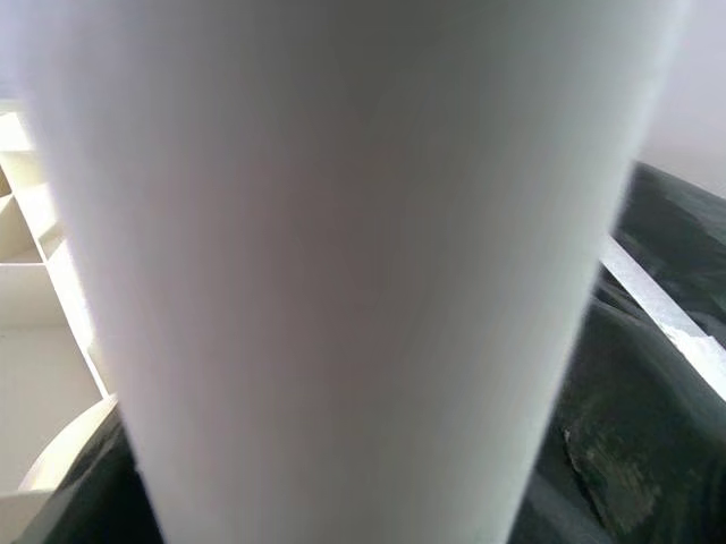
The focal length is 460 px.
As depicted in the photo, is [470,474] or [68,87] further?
[470,474]

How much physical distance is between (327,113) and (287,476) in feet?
0.146

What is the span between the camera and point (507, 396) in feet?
0.229

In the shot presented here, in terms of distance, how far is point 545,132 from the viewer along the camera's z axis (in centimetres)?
5.9

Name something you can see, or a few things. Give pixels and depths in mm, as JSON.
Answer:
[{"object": "leg", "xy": [342, 272], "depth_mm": 50}]

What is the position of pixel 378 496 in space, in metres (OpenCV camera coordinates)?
(0.002, 0.032, 0.063)

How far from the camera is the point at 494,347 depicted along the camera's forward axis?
0.065m

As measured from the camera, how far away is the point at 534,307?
0.275 feet

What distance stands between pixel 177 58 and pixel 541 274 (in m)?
0.076

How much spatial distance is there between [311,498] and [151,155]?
47 mm

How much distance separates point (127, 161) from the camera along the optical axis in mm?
48

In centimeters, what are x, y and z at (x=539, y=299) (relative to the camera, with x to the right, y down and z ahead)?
(3.4, 0.7, 8.9)

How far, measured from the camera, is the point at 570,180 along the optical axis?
0.096 metres

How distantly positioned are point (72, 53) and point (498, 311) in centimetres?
5.7

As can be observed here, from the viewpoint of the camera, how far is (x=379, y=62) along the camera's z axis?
44 millimetres

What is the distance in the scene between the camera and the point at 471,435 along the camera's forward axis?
65mm
